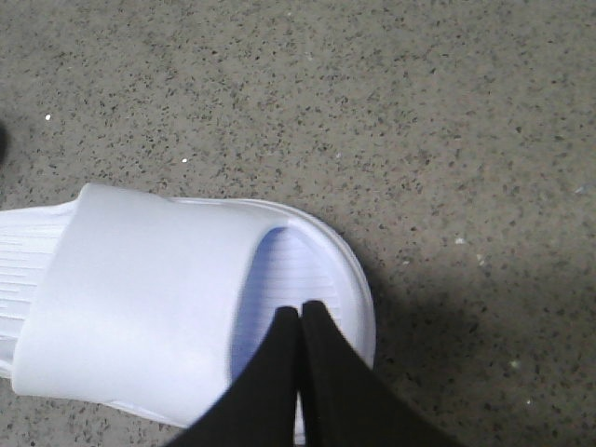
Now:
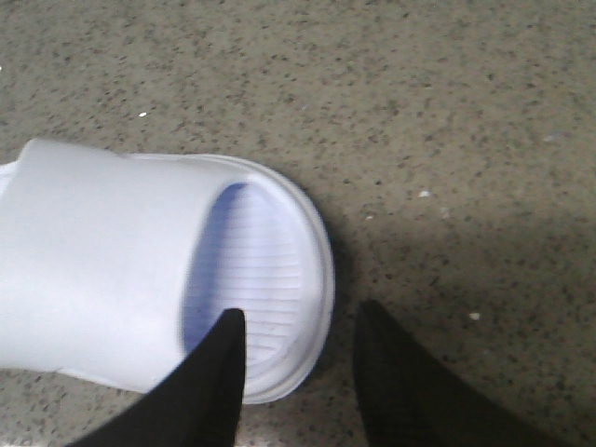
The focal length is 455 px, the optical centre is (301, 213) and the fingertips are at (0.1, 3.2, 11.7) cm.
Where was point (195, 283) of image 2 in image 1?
[240, 322]
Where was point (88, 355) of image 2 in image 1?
[140, 388]
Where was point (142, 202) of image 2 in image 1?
[190, 244]
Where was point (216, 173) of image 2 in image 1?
[258, 218]
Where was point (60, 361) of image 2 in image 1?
[112, 394]
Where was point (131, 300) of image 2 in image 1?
[182, 336]
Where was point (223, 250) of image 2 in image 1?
[265, 291]
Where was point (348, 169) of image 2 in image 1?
[383, 215]
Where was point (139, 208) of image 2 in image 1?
[188, 249]
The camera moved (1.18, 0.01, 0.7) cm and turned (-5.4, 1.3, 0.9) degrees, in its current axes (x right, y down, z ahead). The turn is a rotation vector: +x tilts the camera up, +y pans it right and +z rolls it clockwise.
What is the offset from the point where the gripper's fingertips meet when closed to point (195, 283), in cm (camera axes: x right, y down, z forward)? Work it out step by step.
In image 1: (240, 322)
Lens distortion: small
Corrected for the turn = (240, 322) rotated by (5.4, -1.3, -0.9) degrees = (232, 279)
Parallax in x = 232 - 195 = 37 px
Pixels from centre = 232 - 301 = -69 px
Depth = (focal length × move right - pixels from centre × move ahead) / parallax = (455 × 1.18 - (-69) × 0.7) / 37 = (536.9 - (-48.3)) / 37 = 585.2 / 37 = 15.8 cm
Right of the camera = (x - centre x) × depth / focal length = (195 - 301) × 15.8 / 455 = -3.7 cm
Down from the camera = (y - centre y) × depth / focal length = (283 - 213) × 15.8 / 455 = 2.4 cm
From the fingertips = (right, down, depth) - fingertips = (-3.7, 2.4, 15.8) - (0.1, 3.2, 11.7) = (-3.8, -0.8, 4.1) cm
Between the fingers? no
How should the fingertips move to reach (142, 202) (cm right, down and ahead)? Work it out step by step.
In image 1: (190, 244)
Lens distortion: small
Corrected for the turn = (190, 244) rotated by (5.4, -1.3, -0.9) degrees = (179, 203)
Parallax in x = 179 - 142 = 37 px
Pixels from centre = 179 - 301 = -122 px
Depth = (focal length × move right - pixels from centre × move ahead) / parallax = (455 × 1.18 - (-122) × 0.7) / 37 = (536.9 - (-85.4)) / 37 = 622.3 / 37 = 16.8 cm
Right of the camera = (x - centre x) × depth / focal length = (142 - 301) × 16.8 / 455 = -5.9 cm
Down from the camera = (y - centre y) × depth / focal length = (202 - 213) × 16.8 / 455 = -0.4 cm
From the fingertips = (right, down, depth) - fingertips = (-5.9, -0.4, 16.8) - (0.1, 3.2, 11.7) = (-6.0, -3.6, 5.1) cm
Between the fingers? no
